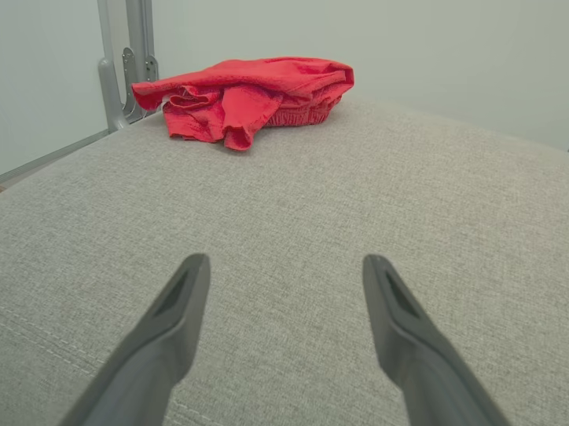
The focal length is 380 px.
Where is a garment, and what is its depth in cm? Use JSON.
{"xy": [233, 98], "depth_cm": 35.3}
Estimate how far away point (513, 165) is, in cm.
37.4
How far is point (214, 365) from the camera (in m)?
0.200
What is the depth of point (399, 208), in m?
0.293
